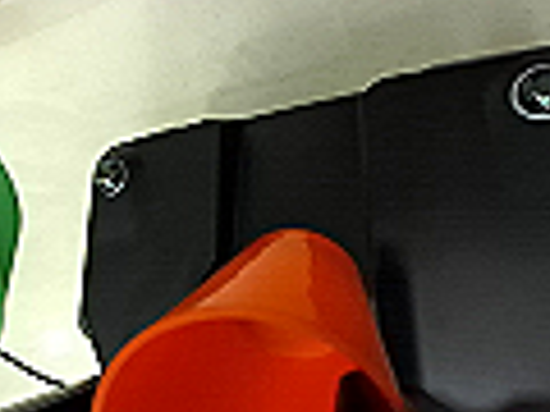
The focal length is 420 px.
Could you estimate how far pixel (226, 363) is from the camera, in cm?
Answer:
14.1 cm
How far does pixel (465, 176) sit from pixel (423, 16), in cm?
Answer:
44.3 cm
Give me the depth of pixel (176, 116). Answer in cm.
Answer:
94.2 cm
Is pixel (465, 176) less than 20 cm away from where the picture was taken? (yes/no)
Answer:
No
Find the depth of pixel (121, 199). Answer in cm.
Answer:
60.8 cm
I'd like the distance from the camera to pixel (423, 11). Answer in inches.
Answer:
27.5 in
